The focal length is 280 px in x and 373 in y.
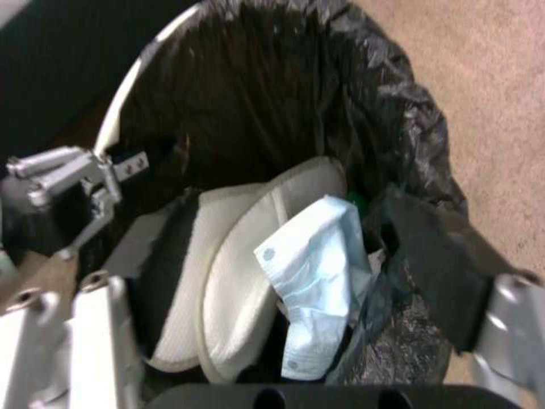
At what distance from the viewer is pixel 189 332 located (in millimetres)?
233

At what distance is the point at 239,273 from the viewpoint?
0.252m

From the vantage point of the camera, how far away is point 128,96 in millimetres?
211

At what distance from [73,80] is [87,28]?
78 mm

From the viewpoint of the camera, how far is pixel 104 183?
7.94 inches

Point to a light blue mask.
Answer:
(318,272)

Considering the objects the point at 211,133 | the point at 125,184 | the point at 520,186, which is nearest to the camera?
the point at 125,184

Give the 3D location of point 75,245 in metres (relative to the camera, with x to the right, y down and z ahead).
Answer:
(-0.136, 0.021, 0.185)

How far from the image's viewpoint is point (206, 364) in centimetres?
22.6

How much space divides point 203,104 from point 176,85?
2.8 cm

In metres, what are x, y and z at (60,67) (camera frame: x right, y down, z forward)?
(-0.377, -0.179, 0.478)

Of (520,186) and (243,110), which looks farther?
(520,186)

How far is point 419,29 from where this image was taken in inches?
24.38

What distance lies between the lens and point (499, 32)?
56.4 cm

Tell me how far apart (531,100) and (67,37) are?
2.711 feet

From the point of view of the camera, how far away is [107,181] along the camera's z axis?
0.663ft

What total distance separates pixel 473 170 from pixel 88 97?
72.9 centimetres
